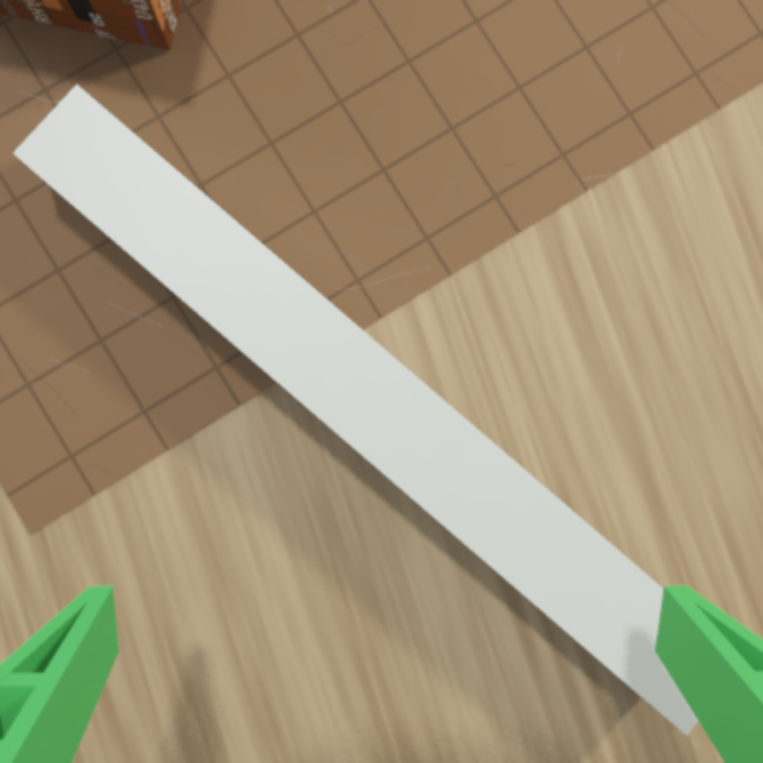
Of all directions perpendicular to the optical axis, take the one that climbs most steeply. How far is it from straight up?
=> About 84°.
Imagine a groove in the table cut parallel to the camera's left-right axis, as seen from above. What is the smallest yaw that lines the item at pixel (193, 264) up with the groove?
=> About 41°.
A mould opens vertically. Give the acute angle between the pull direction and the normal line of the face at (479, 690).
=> About 0°.
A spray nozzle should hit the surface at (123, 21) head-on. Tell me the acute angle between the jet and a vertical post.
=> About 90°.
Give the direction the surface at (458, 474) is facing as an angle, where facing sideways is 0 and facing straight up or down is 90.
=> About 90°.
